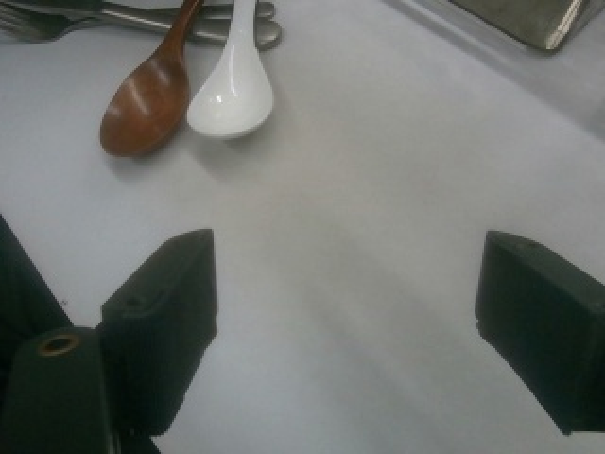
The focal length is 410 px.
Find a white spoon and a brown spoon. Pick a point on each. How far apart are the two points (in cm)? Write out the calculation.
White spoon: at (231, 108), depth ~ 20.6 cm
Brown spoon: at (146, 108), depth ~ 20.5 cm
Difference across the image ~ 4.3 cm
Depth difference = 20.6 - 20.5 = 0.1 cm
Total distance = sqrt(difference across the image**2 + depth difference**2) = sqrt(4.3**2 + 0.1**2) = 4.3 cm
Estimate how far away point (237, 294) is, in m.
0.182
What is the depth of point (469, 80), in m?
0.219
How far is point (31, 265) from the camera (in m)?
0.197
